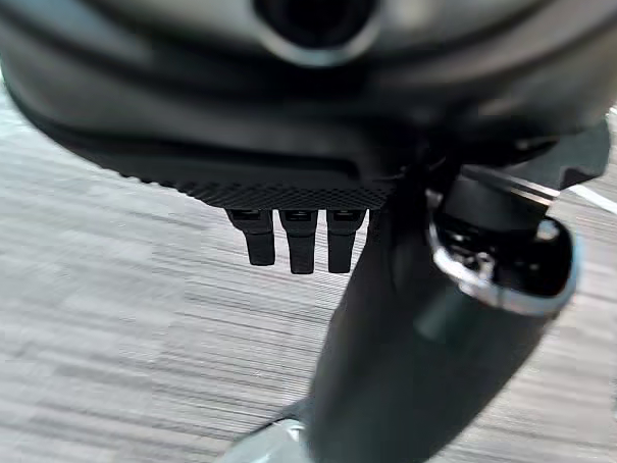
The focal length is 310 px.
<question>Estimate how far from the lens the spot at pixel x=572, y=262 is. A rough figure will do.</question>
<answer>roughly 0.06 m</answer>
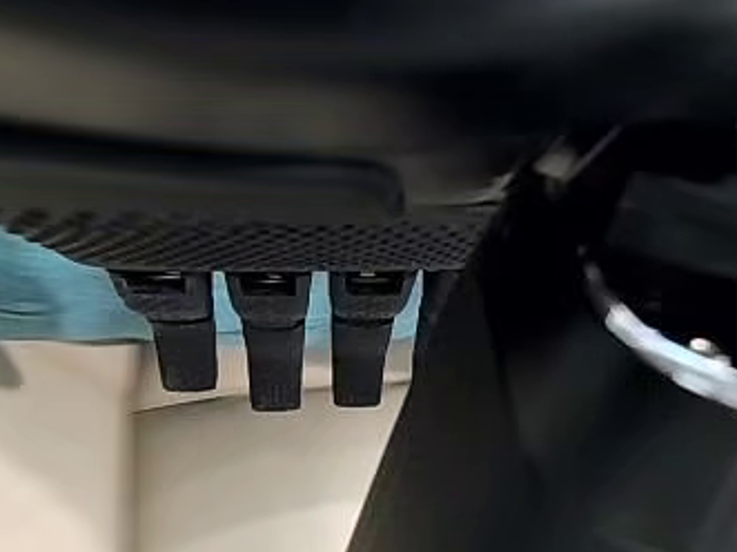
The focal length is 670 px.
<question>Estimate how far from the lens the spot at pixel x=179, y=107 is. A rough figure will do.</question>
<answer>roughly 0.06 m</answer>
